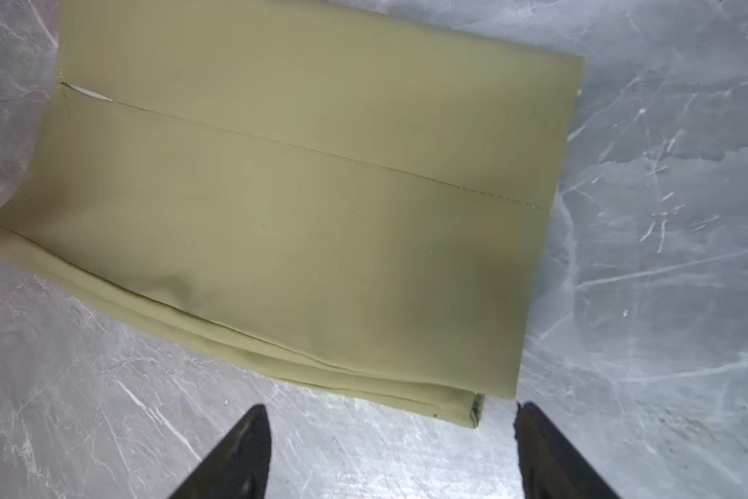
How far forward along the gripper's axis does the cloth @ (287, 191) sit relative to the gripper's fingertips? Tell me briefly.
4.8 inches more.
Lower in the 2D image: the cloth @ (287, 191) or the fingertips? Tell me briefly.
In the 2D image, the fingertips appear lower than the cloth @ (287, 191).
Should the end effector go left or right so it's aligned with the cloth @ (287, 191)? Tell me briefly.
Left!
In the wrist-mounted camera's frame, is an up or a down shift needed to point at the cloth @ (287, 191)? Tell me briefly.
Up in the wrist-cam view.
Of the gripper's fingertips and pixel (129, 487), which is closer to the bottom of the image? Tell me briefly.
Pixel (129, 487) is closer to the bottom edge than the gripper's fingertips.
